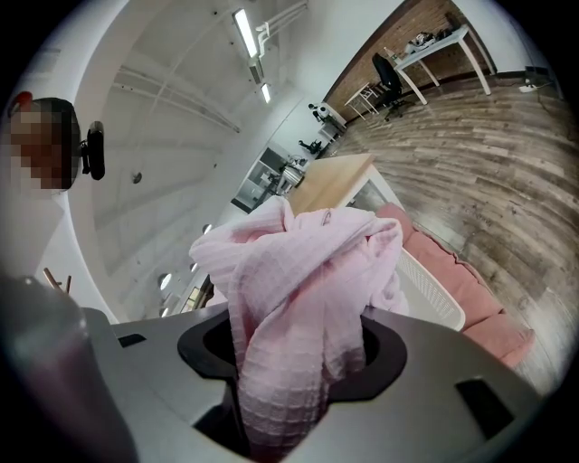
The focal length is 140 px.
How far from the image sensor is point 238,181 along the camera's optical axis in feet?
16.860

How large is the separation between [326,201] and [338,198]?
0.230 feet

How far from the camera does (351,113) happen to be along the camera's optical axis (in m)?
3.363

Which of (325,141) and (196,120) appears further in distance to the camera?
(325,141)

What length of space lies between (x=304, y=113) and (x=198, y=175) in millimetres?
4284

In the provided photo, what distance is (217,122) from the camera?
9.566ft

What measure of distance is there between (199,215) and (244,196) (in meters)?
2.163

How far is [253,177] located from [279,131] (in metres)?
2.148

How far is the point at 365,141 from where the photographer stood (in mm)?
2243

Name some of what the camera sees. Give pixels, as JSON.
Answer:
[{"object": "twisted wad", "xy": [298, 279]}]

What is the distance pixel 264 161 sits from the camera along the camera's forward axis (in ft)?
16.757

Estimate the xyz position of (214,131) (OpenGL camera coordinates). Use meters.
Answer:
(-2.194, 2.917, -3.130)

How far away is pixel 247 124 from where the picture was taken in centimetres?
416.0

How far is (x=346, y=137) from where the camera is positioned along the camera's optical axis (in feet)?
11.166

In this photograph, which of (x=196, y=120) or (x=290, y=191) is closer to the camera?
(x=290, y=191)

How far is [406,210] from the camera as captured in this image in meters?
0.918

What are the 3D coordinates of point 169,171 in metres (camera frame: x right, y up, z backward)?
(-2.900, 1.453, -2.472)

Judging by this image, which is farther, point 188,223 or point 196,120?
point 188,223
